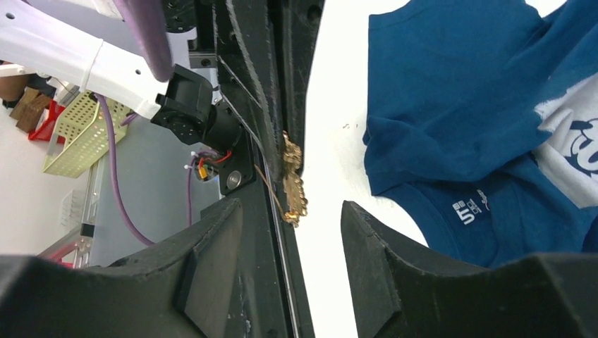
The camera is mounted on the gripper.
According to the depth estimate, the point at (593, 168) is 240 mm from the camera.
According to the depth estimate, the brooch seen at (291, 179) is 146 mm from the camera.
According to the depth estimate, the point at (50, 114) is 2131 mm from the camera.
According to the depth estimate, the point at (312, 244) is 366 mm from the camera.
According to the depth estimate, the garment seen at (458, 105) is 316 mm from the camera.
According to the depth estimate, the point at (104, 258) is 640 mm from the camera.
